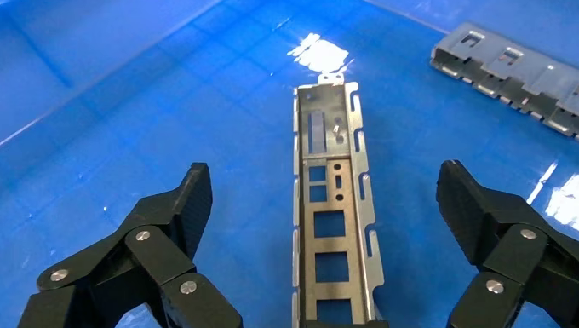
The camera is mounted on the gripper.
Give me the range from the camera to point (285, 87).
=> Approx. 23.7 centimeters
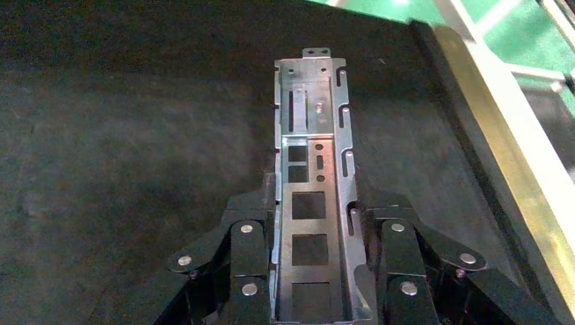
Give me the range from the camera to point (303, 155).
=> Approx. 17.9 centimeters
